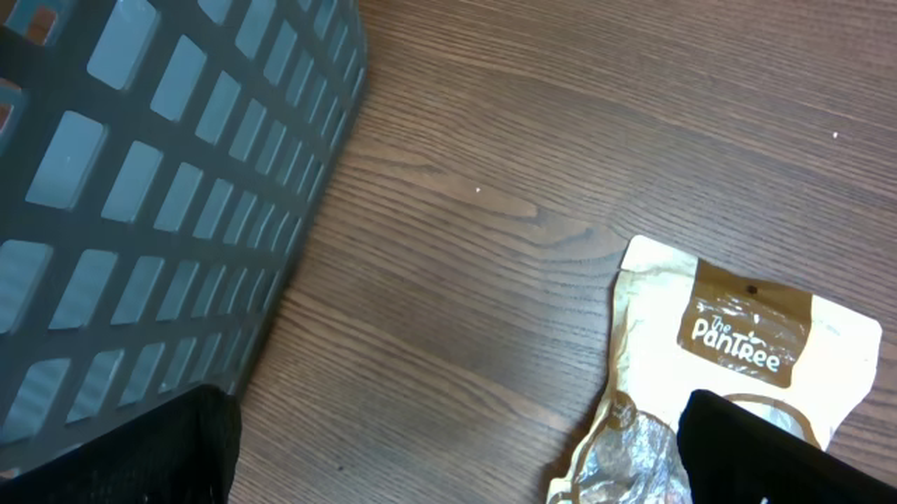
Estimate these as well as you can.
> What's the distance between the gripper's fingertips and the grey lattice basket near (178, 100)? Use mm. No need to be exact. Say it as you would aloud.
one hundred thirty-seven millimetres
> Compared with the jaws, is the snack bag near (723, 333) on the left or the right?
right
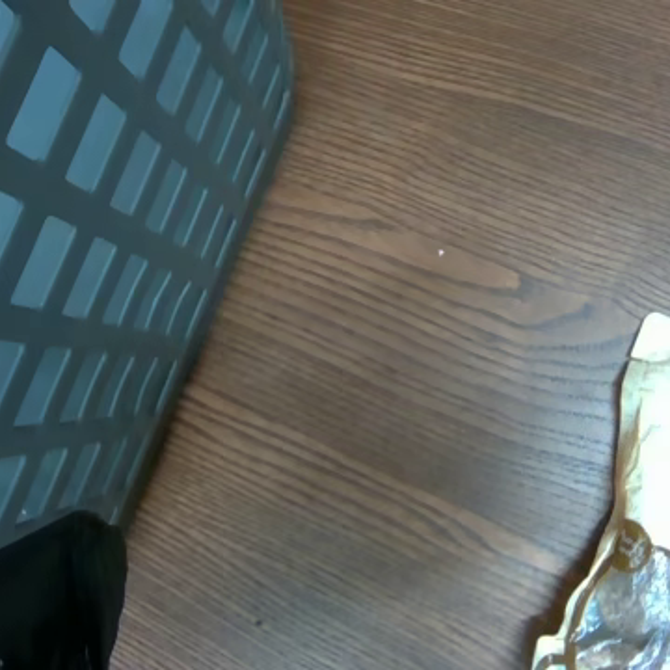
> What's the distance between the gripper's fingertips and the grey lattice basket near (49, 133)? Use mm. No need to be exact. Say it as you would aloud.
one hundred thirty-eight millimetres
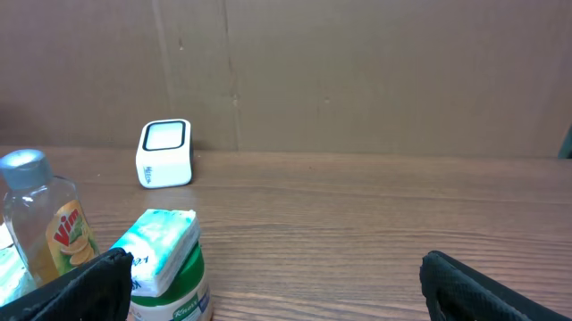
> What's the distance between the gripper's fingertips and the white barcode scanner? Use mm. No need to be exact. Say it as you would aloud.
four hundred forty-seven millimetres
